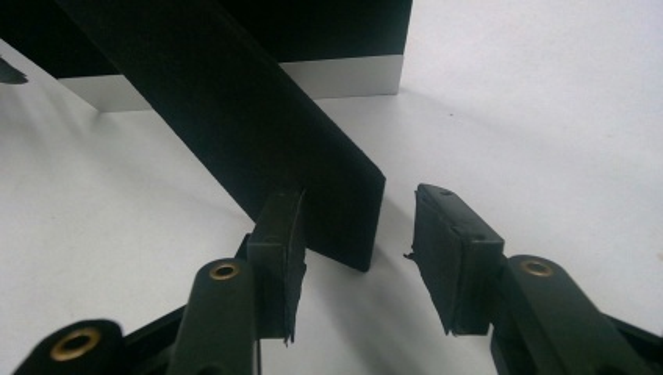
For this image, determine the depth of the spot at x=560, y=207. Round it.
Answer:
Approximately 13 centimetres
Depth-wise, how much farther is the spot at x=646, y=77 than the spot at x=194, y=263? Round it.
Answer:
Approximately 3 centimetres
What is the distance between the camera and the spot at x=471, y=71? Round it.
Answer:
Approximately 17 centimetres
Depth to the spot at x=175, y=214, please. Round it.
Answer:
Approximately 14 centimetres
Find the depth of the spot at x=619, y=46. Round it.
Answer:
Approximately 18 centimetres
Give me the range from the camera to the spot at x=116, y=175. Round it.
Answer:
Approximately 15 centimetres
How far is it from the spot at x=175, y=214 over to the spot at x=560, y=207? Round it.
Answer:
Approximately 15 centimetres
